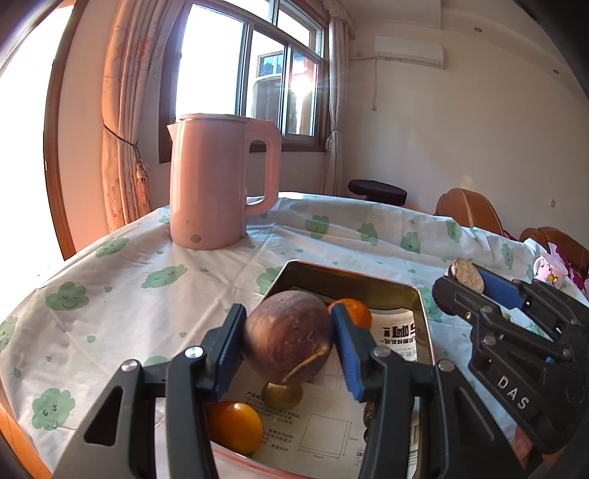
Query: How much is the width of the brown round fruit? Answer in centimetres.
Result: approx. 4.1 cm
